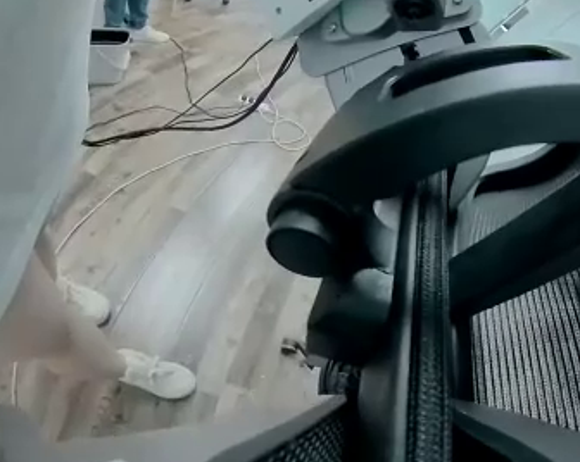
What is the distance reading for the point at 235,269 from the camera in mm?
1196

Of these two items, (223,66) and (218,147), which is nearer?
(218,147)

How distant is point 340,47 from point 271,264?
1.155 m

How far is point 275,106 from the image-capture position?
1927mm

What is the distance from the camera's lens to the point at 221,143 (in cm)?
154.2

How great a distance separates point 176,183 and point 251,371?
907mm

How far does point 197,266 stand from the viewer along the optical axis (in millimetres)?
1146

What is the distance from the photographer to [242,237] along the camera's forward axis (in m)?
1.292

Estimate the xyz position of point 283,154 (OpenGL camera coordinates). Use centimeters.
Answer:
(-4.9, 47.8, -169.9)

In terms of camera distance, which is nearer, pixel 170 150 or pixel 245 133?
pixel 170 150

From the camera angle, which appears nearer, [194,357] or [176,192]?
[194,357]

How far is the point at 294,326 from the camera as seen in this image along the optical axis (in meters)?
1.140

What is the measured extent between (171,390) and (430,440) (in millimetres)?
1056

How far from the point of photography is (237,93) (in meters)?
1.828

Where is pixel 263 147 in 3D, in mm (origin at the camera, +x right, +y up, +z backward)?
(-174, 504, -1659)

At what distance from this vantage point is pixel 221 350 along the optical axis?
3.257 ft

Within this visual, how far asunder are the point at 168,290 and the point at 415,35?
112.4 cm

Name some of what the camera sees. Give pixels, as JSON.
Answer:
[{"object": "curved headrest bar", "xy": [530, 99]}]
